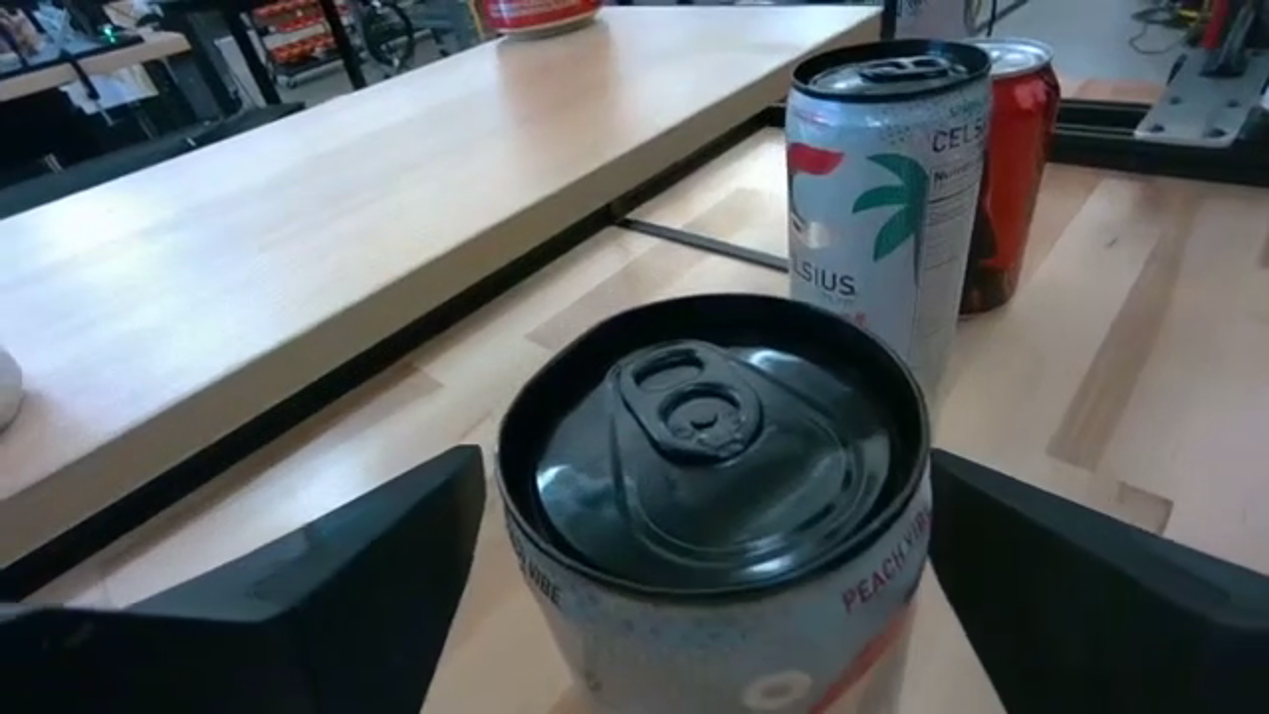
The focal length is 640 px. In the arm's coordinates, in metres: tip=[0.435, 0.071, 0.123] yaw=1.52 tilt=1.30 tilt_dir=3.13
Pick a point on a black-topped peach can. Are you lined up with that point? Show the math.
Black-topped peach can: at (716, 504)
Going straight down, the gripper lands at: (699, 474)
Gap right in the image ≈ 0.001 m
Gap up in the image ≈ -0.028 m
Image right, in the arm's axes = (cos(yaw), sin(yaw)) = (cos(1.52), sin(1.52)) = (0.051, 0.999)
Image up, in the arm's axes = (-sin(yaw), cos(yaw)) = (-0.999, 0.051)
Move = gap right × image right + gap up × image up = 0.001 × (0.051, 0.999) + (-0.028) × (-0.999, 0.051) = (0.028, 0.000) m
New position = tip + move = (0.435, 0.071) + (0.028, 0.000) = (0.463, 0.071) m
Distance to move = √(0.028² + 0.000²) = 0.028 m
Lined up (within 0.02 m)? 0.028 ≥ 0.02, so no
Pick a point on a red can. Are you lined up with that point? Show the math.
Red can: at (1012, 169)
Going straight down, the gripper lands at: (699, 474)
Gap right in the image ≈ 0.146 m
Gap up in the image ≈ 0.196 m
Image right, in the arm's axes = (cos(yaw), sin(yaw)) = (cos(1.52), sin(1.52)) = (0.051, 0.999)
Image up, in the arm's axes = (-sin(yaw), cos(yaw)) = (-0.999, 0.051)
Move = gap right × image right + gap up × image up = 0.146 × (0.051, 0.999) + 0.196 × (-0.999, 0.051) = (-0.188, 0.156) m
New position = tip + move = (0.435, 0.071) + (-0.188, 0.156) = (0.247, 0.227) m
Distance to move = √((-0.188)² + 0.156²) = 0.244 m
Lined up (within 0.02 m)? 0.244 ≥ 0.02, so no
